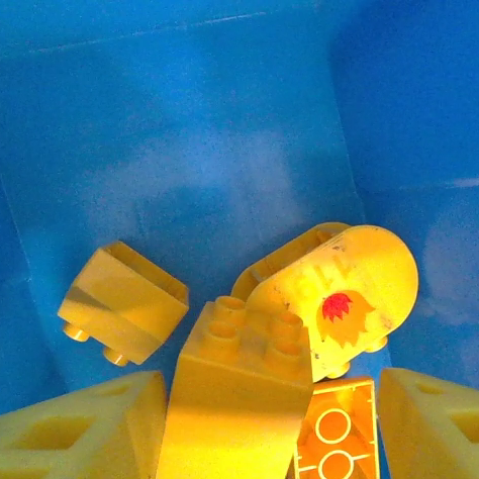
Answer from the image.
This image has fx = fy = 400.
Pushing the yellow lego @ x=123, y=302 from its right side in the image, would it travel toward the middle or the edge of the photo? the edge
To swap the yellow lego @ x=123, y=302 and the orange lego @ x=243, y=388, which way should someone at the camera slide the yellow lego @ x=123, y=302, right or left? right
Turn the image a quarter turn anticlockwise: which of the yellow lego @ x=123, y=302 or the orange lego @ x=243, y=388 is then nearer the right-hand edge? the orange lego
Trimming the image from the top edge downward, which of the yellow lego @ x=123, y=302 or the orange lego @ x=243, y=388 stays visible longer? the orange lego
